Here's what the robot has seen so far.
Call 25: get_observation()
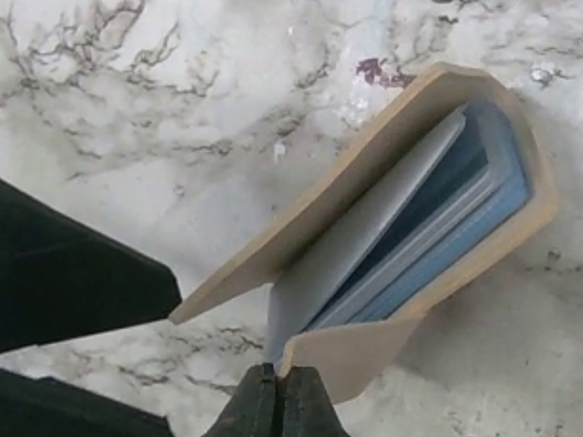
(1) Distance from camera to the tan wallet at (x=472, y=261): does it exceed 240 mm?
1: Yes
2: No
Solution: 2
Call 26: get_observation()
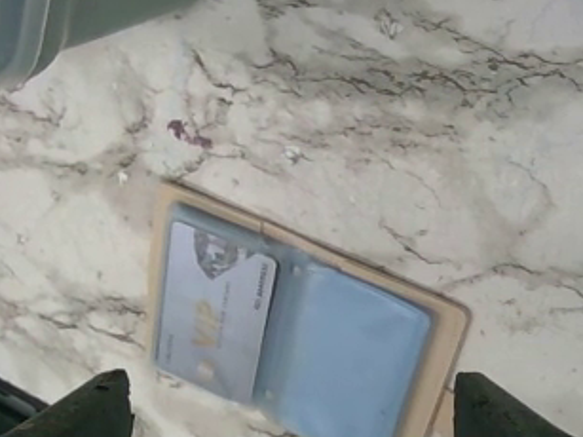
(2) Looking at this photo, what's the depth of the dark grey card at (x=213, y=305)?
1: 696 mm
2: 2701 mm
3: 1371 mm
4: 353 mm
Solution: 4
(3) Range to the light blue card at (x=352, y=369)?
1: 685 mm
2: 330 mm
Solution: 2
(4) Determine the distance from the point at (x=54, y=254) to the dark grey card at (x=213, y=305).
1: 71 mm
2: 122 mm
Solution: 2
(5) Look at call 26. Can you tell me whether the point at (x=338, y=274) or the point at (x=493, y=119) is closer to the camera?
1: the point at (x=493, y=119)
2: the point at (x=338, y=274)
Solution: 1
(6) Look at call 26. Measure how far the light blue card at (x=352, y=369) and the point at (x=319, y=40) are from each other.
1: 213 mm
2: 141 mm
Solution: 2
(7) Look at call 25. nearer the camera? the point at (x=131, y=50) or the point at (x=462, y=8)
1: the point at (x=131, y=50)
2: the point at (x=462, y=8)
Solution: 2
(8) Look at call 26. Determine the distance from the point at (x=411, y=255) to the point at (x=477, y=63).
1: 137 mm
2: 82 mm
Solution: 2
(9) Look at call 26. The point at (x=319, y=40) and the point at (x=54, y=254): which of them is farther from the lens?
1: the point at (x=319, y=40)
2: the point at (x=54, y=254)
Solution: 2
